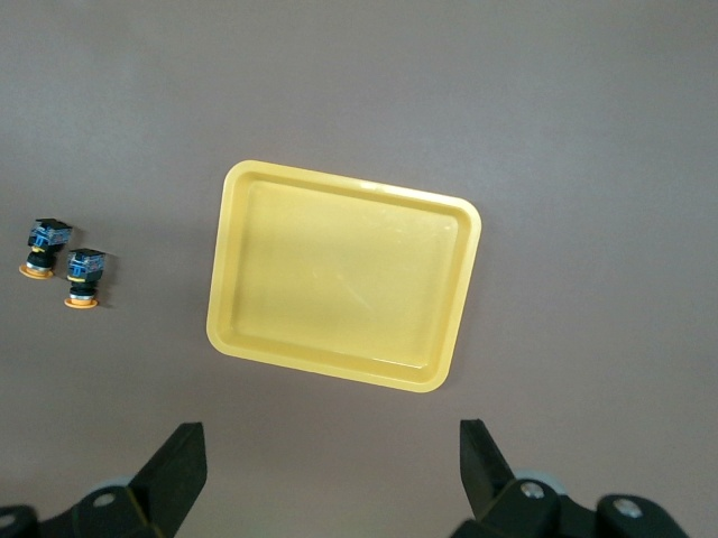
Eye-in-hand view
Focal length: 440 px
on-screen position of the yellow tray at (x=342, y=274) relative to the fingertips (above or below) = Above
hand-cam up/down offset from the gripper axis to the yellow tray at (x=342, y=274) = Up 0.5 cm
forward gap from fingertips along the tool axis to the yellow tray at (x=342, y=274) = 43.2 cm
